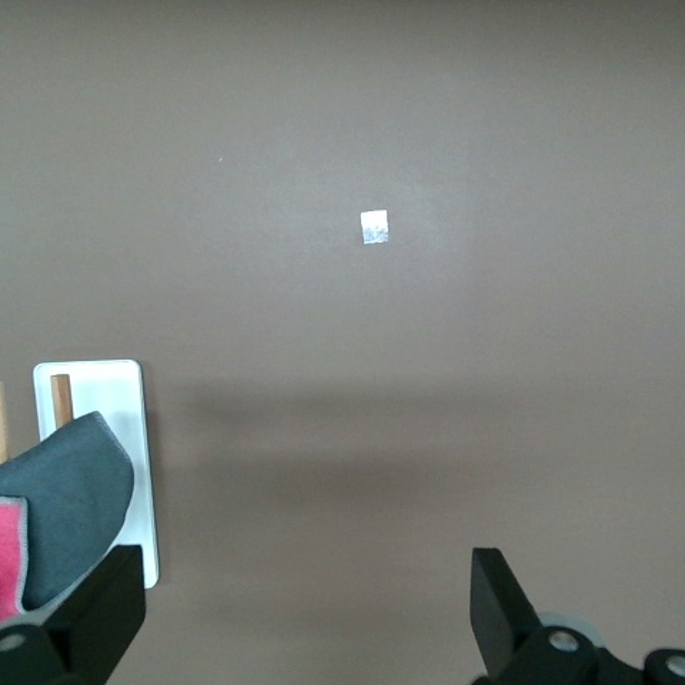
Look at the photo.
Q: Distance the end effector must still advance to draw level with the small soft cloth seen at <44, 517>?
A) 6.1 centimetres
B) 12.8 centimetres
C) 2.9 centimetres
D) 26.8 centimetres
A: D
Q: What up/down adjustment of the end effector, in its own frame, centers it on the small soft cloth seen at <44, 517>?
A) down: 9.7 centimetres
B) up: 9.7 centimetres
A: A
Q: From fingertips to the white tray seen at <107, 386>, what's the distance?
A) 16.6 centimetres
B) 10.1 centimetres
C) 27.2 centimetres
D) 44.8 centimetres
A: D
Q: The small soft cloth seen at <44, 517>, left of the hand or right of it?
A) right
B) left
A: B
